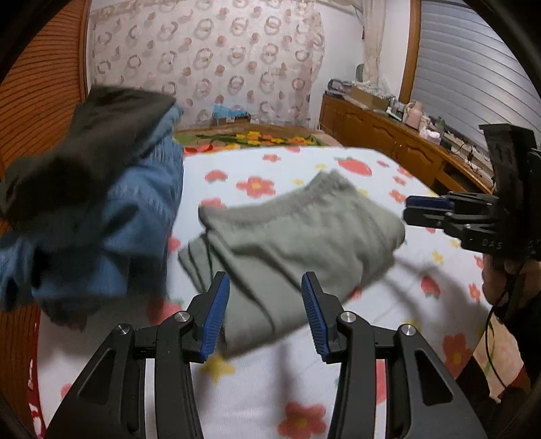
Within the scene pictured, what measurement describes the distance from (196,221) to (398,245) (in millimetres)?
227

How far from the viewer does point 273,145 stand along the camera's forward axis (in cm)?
111.9

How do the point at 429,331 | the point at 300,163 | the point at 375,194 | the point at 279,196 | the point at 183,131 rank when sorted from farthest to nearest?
the point at 183,131, the point at 300,163, the point at 375,194, the point at 279,196, the point at 429,331

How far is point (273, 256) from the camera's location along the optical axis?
167mm

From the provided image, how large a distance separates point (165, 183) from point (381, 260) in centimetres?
20.3

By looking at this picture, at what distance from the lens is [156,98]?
0.610 feet

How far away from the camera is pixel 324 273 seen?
166 mm

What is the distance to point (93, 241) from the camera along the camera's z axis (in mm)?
93

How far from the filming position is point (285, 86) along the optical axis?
1.706 meters

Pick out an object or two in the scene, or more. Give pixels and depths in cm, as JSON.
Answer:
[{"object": "folded grey-green pants", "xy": [290, 232], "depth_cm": 18.7}]

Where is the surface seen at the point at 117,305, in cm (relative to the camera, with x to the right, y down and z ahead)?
(-13.2, 6.9, 14.3)

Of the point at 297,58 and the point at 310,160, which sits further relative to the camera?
the point at 297,58

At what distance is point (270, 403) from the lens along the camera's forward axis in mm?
106

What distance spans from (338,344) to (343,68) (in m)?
2.517

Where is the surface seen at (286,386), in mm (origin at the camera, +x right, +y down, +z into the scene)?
(15, 113, 117)

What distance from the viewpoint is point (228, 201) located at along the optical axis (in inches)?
10.34

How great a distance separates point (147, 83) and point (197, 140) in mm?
1049

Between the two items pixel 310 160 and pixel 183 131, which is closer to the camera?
pixel 310 160
